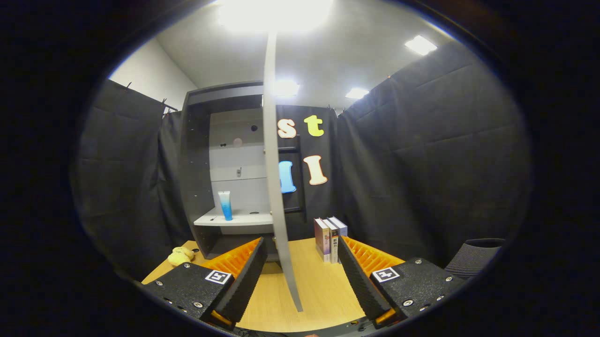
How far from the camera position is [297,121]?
4.744 ft

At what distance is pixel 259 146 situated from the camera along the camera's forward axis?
780 millimetres

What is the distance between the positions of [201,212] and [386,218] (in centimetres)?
107.6

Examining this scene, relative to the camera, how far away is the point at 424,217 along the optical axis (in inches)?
24.22

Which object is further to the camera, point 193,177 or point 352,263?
point 193,177

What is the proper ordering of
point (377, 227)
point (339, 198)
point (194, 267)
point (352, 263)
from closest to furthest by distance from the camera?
point (194, 267), point (352, 263), point (377, 227), point (339, 198)

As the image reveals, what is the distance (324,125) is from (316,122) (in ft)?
0.299

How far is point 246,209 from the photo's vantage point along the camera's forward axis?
680mm

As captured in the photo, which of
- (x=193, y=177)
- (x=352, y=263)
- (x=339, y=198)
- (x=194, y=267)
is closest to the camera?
(x=194, y=267)

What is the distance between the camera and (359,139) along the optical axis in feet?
3.942

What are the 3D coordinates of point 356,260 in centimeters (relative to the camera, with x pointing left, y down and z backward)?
(-4.0, 7.5, -9.5)

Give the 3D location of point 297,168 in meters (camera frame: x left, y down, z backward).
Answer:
(0.053, -0.066, -1.371)

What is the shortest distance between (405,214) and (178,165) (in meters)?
1.157

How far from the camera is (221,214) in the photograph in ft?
1.963

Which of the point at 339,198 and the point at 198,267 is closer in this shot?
the point at 198,267

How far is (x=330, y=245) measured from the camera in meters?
0.622

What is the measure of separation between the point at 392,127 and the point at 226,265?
41.88 inches

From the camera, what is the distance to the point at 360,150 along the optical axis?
116.4cm

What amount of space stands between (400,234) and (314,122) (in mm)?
1375

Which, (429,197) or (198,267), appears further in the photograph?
(429,197)

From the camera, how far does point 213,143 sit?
0.724 meters

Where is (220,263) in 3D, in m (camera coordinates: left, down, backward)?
(0.063, 0.077, -0.085)

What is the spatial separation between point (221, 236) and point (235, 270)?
0.777 meters
